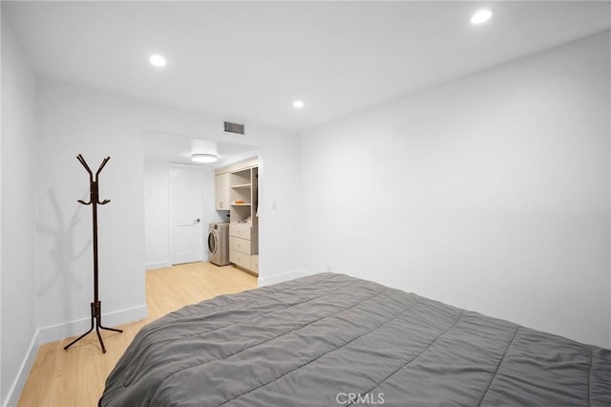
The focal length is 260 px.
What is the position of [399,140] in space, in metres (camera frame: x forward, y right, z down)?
(3.11, 1.13, -0.75)

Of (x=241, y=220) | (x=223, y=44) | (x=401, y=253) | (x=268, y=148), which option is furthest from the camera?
(x=241, y=220)

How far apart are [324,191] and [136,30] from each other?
291cm

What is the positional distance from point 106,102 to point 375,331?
3383 mm

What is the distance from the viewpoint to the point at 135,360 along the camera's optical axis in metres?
1.26

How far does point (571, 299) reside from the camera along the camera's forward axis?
6.61 feet

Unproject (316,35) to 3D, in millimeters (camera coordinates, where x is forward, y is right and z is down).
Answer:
(1925, 82, -1245)

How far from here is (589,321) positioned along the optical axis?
194 cm

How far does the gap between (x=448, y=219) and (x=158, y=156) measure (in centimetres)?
525

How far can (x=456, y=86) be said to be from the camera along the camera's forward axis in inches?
103

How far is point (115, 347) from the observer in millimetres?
2461

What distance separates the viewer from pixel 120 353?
7.71ft

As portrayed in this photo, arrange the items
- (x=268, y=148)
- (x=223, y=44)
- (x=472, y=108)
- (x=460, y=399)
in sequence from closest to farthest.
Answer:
(x=460, y=399)
(x=223, y=44)
(x=472, y=108)
(x=268, y=148)

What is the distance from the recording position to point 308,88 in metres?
2.80

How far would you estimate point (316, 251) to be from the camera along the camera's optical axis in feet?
13.9

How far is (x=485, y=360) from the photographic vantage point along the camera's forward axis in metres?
1.09

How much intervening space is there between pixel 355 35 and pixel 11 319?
3.07 metres

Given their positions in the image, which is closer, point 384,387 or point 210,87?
point 384,387

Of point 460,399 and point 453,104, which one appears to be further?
point 453,104

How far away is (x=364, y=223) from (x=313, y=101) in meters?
1.70

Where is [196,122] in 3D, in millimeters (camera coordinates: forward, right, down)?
(3391, -1431, -1056)

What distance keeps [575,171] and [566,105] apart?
20.5 inches

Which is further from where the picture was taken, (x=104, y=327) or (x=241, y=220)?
(x=241, y=220)
